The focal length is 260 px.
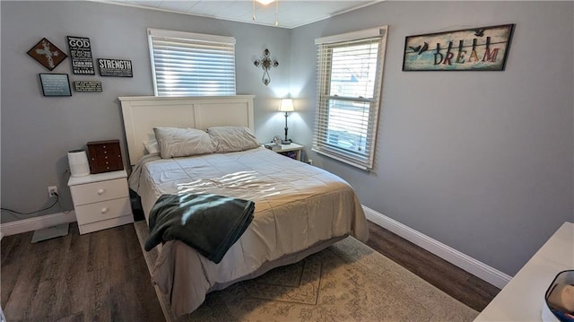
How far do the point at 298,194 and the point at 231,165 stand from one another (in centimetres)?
95

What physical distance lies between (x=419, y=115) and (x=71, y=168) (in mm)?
3329

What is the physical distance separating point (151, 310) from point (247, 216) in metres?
0.92

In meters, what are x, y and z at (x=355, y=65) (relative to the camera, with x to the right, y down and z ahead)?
(0.75, -1.06, 2.88)

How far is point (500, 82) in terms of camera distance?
70.8 inches

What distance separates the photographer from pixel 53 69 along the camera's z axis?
2469 mm

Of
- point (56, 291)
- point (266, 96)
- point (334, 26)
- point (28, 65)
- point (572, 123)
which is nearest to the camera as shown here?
point (572, 123)

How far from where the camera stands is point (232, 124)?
3547mm

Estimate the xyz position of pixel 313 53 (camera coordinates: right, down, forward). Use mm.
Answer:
(347, -1413, 3439)

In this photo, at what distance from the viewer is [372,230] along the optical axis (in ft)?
9.05

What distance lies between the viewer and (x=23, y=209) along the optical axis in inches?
102

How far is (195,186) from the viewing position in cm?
204

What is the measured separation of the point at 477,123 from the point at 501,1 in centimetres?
81

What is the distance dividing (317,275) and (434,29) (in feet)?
7.16

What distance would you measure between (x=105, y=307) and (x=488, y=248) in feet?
9.16

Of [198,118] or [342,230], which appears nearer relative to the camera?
[342,230]

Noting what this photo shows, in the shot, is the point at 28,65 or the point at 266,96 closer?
the point at 28,65

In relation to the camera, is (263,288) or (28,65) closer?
(263,288)

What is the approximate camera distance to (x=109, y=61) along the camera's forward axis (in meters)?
2.69

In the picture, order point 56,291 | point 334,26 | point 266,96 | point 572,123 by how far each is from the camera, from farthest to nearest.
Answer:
point 266,96 → point 334,26 → point 56,291 → point 572,123

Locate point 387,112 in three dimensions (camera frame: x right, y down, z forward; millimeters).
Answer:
(1001, -481, 2600)

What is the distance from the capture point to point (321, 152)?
3.52 metres

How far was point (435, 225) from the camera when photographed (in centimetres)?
235
